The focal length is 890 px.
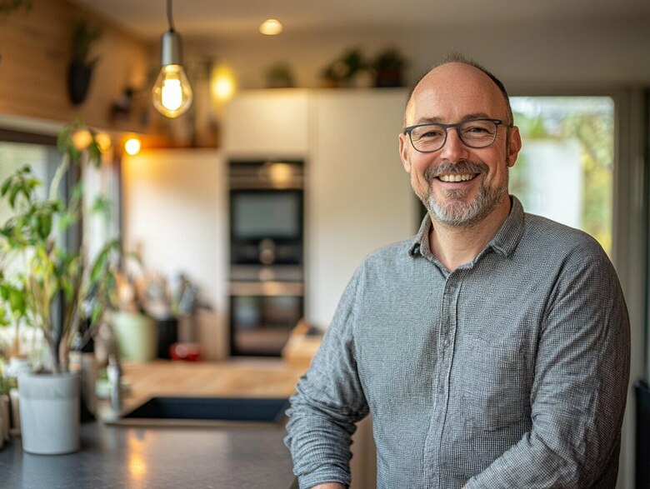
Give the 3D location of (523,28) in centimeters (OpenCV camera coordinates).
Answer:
(120, -130, 539)

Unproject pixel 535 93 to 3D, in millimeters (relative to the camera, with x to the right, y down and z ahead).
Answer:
(1302, -933, 5527)

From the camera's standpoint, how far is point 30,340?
366 centimetres

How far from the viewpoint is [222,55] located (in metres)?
5.57

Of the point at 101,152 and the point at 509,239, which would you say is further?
the point at 101,152

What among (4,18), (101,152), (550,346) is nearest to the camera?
(550,346)

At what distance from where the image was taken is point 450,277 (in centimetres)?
171

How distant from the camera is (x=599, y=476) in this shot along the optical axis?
5.31ft

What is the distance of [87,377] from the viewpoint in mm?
2861

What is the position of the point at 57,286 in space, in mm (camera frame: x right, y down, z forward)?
(-799, 127, 2674)

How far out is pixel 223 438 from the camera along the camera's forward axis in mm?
2654

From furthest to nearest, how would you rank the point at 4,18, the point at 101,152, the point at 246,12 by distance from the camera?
the point at 246,12
the point at 4,18
the point at 101,152

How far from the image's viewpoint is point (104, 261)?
2.77 meters

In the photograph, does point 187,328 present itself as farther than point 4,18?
Yes

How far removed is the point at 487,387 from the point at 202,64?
163 inches

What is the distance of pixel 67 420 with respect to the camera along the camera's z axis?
96.3 inches

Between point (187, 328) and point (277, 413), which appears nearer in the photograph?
point (277, 413)

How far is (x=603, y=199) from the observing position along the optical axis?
5598 mm

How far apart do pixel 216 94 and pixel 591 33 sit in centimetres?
228

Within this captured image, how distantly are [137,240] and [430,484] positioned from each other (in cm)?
399

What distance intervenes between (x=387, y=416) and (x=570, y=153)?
4.24m

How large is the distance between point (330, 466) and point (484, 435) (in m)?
0.33

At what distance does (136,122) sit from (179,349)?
129 centimetres
